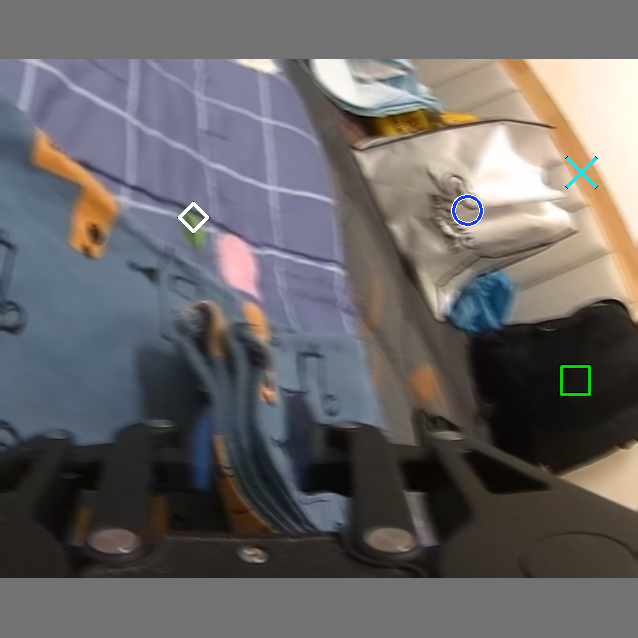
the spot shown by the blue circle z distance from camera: 28.1 inches
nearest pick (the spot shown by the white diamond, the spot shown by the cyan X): the spot shown by the white diamond
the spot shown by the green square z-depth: 31.5 inches
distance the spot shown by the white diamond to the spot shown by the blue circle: 22.6 inches
